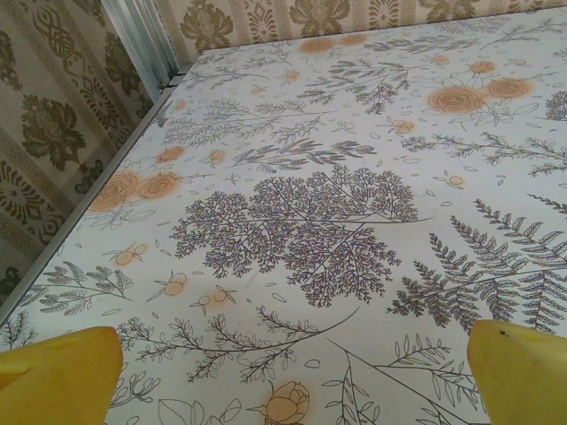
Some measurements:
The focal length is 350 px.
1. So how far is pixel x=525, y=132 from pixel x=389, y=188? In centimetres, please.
It comes to 10.5 cm.
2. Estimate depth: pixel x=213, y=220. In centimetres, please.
23.4 cm, roughly.
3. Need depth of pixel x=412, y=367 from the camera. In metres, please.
Estimated at 0.149 m.
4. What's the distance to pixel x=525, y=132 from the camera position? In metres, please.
I'd say 0.233 m.
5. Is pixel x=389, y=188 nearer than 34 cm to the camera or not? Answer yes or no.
Yes
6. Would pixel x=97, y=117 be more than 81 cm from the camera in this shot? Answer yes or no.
No
